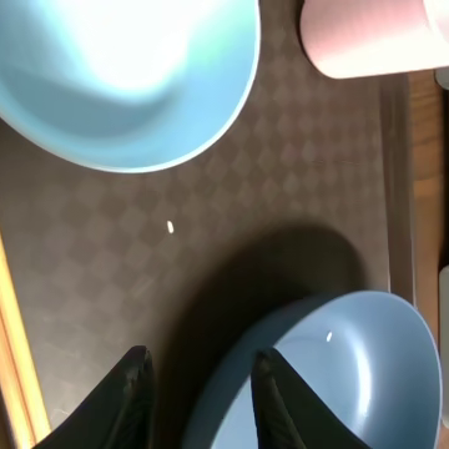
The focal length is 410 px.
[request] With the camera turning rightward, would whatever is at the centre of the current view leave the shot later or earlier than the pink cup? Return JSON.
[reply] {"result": "earlier"}
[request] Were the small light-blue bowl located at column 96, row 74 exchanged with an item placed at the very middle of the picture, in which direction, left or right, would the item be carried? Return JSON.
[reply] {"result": "left"}
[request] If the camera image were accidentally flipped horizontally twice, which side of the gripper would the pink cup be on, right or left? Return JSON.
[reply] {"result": "right"}
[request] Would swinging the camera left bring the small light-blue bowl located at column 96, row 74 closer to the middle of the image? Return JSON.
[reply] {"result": "yes"}
